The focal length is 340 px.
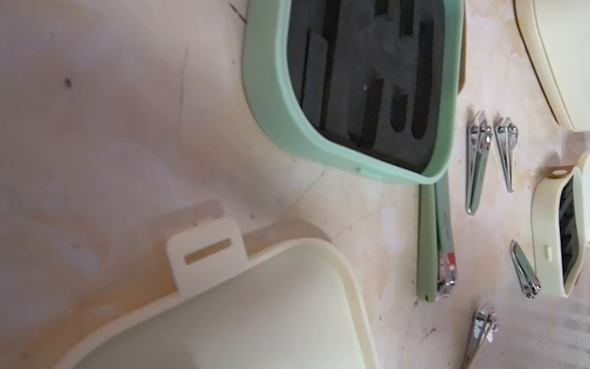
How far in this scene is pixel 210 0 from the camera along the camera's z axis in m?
0.10

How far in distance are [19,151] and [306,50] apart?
0.262 feet

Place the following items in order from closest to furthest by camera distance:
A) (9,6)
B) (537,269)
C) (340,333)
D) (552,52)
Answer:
(9,6) → (340,333) → (552,52) → (537,269)

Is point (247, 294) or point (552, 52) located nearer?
point (247, 294)

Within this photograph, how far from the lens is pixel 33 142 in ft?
0.26

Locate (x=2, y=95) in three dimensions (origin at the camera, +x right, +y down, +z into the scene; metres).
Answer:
(-0.060, -0.017, 0.076)

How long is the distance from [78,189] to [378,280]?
12.2cm

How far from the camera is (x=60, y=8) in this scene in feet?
0.27

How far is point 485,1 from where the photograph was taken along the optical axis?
0.24 metres

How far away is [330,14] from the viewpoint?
12.3 cm

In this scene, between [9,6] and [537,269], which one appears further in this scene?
[537,269]

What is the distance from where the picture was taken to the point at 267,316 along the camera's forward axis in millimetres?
112

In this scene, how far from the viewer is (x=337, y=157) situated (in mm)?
115

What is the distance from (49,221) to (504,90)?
11.32 inches

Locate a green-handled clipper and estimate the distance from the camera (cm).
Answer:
(436, 247), 17.0 cm

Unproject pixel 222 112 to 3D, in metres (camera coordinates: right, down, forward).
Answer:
(-0.021, -0.020, 0.107)

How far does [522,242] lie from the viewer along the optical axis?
28.3 cm

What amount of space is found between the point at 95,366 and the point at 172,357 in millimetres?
18
